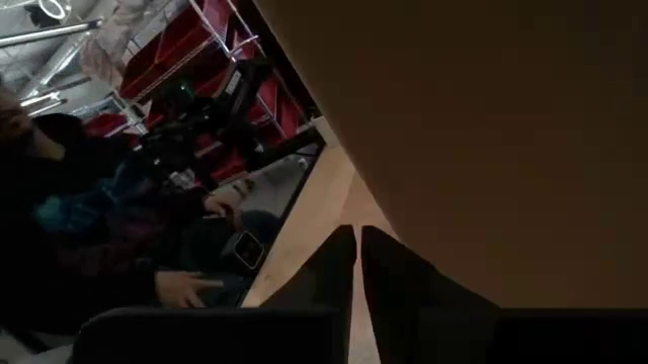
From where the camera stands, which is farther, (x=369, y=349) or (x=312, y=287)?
(x=369, y=349)

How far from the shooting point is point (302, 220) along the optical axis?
20.38 inches

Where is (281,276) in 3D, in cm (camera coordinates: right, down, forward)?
(-5.5, 12.0, 42.1)

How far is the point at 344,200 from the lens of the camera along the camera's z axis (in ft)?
1.61

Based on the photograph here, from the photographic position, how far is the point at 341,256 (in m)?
0.08

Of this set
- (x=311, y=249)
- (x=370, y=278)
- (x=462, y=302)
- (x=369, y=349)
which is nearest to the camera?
(x=462, y=302)

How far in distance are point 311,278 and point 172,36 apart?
6.584 ft

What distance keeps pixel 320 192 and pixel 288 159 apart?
1.017 feet

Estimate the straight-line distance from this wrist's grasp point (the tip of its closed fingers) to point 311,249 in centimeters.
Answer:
33.3

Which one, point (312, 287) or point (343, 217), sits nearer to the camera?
point (312, 287)

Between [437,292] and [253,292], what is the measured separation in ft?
1.32

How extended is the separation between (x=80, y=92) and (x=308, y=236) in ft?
11.14

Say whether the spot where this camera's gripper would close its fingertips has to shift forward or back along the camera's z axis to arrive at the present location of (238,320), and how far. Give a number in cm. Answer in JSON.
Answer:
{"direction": "back", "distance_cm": 7.6}

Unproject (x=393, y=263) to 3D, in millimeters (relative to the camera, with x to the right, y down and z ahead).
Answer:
(16, 18, 76)

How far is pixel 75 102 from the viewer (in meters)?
2.91

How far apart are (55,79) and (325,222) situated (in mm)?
3519

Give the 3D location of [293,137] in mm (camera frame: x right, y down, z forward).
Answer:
(-87, -128, 904)

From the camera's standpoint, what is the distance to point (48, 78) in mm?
2838

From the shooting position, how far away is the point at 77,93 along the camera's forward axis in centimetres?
291.2

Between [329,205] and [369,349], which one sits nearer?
[369,349]

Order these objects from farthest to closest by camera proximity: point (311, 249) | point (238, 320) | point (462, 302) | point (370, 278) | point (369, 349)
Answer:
point (311, 249), point (369, 349), point (370, 278), point (462, 302), point (238, 320)

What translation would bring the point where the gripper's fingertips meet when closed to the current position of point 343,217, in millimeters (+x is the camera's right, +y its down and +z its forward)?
(16, 29, 343)

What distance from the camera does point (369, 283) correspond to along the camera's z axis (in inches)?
3.53

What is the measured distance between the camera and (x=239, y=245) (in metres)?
0.50

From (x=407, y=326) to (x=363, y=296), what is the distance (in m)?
0.27

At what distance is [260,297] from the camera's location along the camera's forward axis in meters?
0.41
